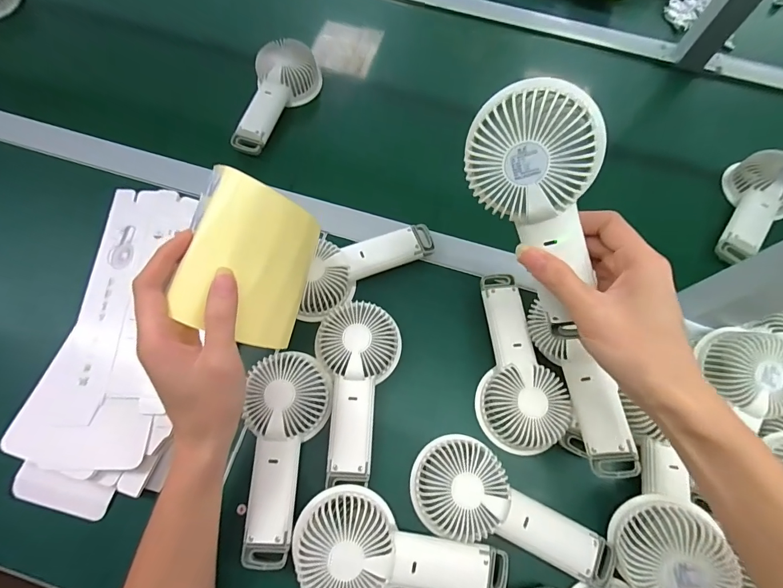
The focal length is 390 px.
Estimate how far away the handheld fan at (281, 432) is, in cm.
35.7
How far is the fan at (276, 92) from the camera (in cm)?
51.0
